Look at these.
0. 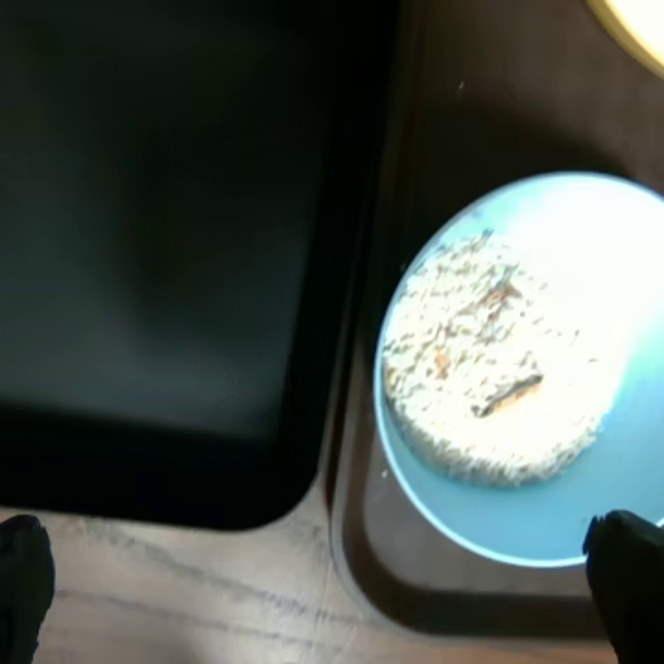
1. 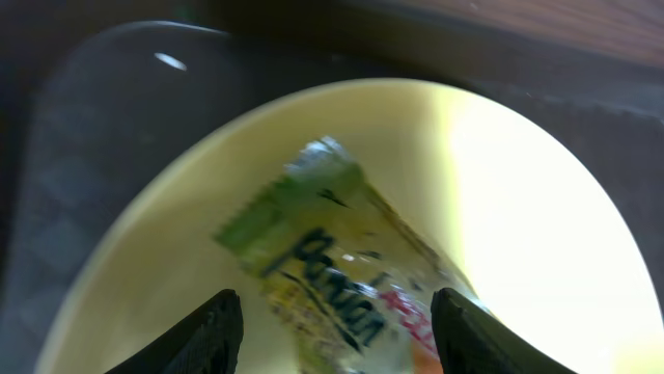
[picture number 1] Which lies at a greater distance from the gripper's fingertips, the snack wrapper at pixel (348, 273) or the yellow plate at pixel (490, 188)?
the yellow plate

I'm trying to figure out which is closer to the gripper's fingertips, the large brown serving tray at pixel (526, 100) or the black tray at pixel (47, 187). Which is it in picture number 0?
the black tray

